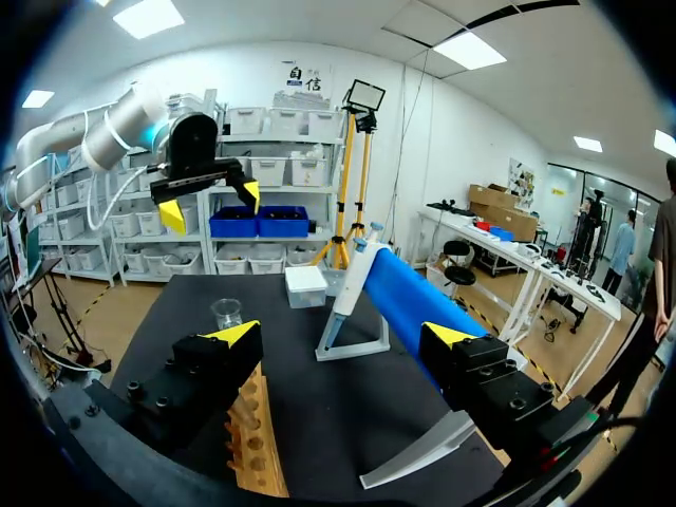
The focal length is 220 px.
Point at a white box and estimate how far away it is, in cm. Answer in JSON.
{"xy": [306, 284], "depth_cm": 59.0}
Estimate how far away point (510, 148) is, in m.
2.90
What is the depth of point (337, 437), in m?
0.26
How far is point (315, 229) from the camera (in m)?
1.98
